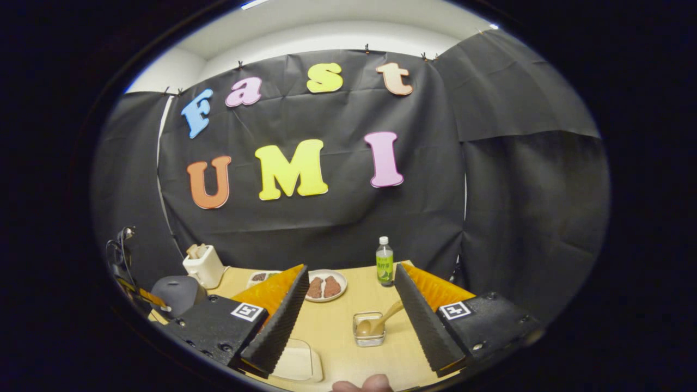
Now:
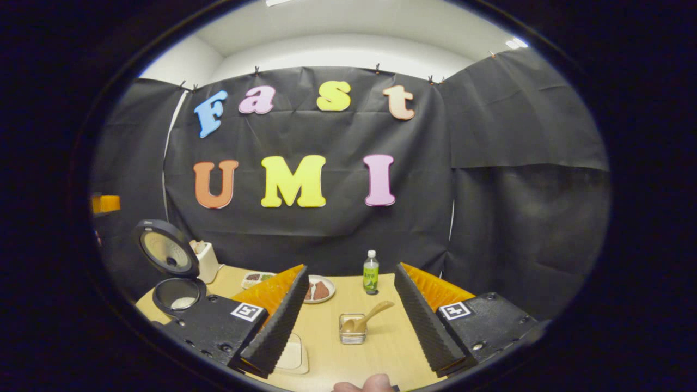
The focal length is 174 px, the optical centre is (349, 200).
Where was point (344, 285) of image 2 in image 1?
[356, 278]
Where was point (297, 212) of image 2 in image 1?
[299, 202]
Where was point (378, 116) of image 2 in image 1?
[375, 93]
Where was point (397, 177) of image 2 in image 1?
[402, 155]
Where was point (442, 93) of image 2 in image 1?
[438, 68]
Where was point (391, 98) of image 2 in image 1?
[385, 75]
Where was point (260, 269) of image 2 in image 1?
[266, 267]
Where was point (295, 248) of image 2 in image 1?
[302, 241]
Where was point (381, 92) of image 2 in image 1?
[374, 70]
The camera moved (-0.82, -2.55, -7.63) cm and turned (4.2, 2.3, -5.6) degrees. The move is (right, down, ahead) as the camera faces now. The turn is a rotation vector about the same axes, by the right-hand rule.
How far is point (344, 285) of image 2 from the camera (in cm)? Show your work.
Match in image 1: (356, 278)
Lens distortion: too large to triangulate
Depth ≈ 69.1 cm
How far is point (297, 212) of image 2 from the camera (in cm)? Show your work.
Match in image 1: (299, 202)
Lens distortion: small
With the camera's turn undone = (299, 202) rotated by (-4.2, -2.3, 5.6) degrees = (291, 210)
Disparity in x = 291 - 297 = -6 px, too small to triangulate
Depth ≈ 88.0 cm
